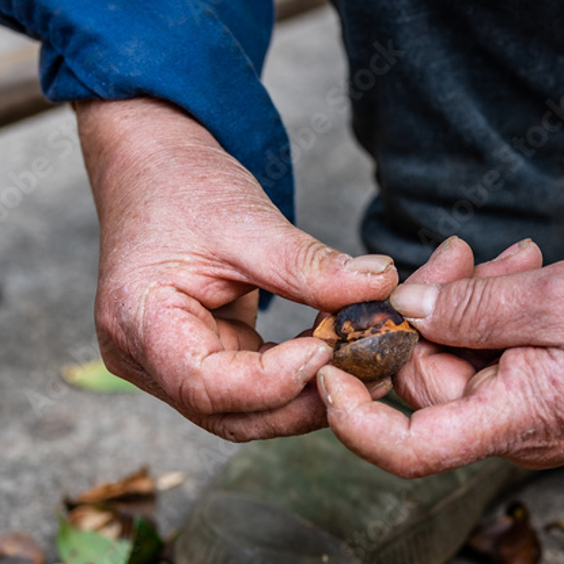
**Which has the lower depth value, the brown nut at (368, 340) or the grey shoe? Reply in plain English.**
Of the brown nut at (368, 340) and the grey shoe, the one in front from the camera's view is the brown nut.

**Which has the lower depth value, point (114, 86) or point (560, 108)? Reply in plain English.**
Of point (114, 86) and point (560, 108), the one in front from the camera's view is point (114, 86).

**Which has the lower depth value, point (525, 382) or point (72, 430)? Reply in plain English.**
Of point (525, 382) and point (72, 430), the one in front from the camera's view is point (525, 382).

